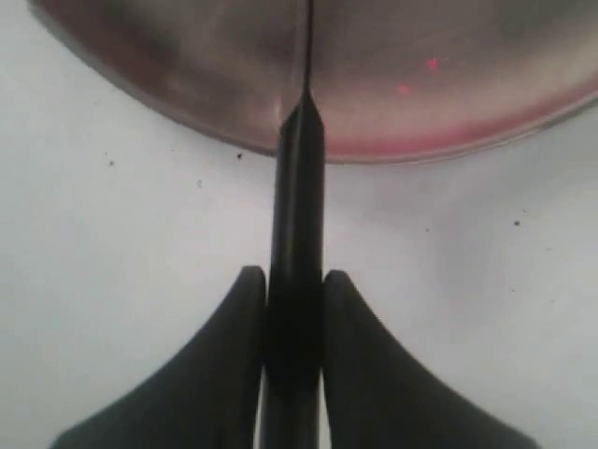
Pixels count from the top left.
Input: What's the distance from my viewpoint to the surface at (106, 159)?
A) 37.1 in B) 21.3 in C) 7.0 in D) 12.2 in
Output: C
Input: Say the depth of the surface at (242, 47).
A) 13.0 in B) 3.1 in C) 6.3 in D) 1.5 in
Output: C
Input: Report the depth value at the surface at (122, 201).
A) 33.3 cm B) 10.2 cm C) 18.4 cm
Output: C
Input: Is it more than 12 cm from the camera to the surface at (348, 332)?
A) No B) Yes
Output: A
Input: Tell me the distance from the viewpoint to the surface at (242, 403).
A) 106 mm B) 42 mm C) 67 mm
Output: C
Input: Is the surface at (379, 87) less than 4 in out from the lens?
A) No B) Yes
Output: A
